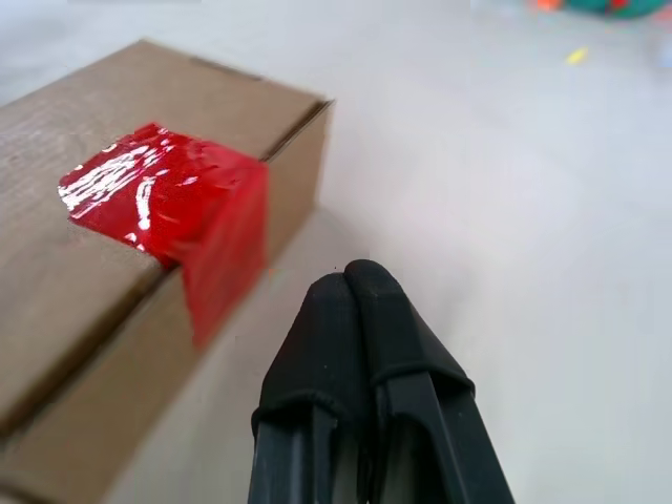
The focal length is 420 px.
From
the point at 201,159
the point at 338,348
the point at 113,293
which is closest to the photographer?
the point at 338,348

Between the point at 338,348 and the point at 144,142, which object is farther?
the point at 144,142

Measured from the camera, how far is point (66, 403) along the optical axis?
0.087 metres

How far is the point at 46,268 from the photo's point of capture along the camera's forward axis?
0.330 ft

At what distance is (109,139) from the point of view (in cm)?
13.8

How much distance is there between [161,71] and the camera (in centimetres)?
17.2

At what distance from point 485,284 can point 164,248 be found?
14.2 centimetres

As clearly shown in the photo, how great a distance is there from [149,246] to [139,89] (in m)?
0.086

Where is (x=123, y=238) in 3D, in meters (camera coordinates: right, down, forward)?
(-0.054, -0.002, 0.108)

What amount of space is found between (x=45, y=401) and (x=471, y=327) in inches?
5.89

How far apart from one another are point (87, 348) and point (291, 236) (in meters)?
0.113

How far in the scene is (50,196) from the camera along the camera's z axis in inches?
4.62

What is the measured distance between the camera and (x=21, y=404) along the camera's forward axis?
79 mm

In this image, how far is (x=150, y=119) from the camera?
147mm

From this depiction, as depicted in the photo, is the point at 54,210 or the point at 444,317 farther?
the point at 444,317

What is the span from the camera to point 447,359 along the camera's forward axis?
0.209 ft

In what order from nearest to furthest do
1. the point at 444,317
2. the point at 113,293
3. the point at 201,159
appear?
the point at 113,293
the point at 201,159
the point at 444,317

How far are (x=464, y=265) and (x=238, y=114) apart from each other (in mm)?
122

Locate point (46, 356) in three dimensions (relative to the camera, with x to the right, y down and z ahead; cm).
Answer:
(-5.9, 2.3, 8.5)

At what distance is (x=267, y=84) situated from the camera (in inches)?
6.74

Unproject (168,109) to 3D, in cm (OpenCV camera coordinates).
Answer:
(-5.9, -5.1, 15.2)

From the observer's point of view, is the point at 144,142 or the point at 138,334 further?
the point at 144,142

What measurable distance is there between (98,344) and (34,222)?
0.144ft
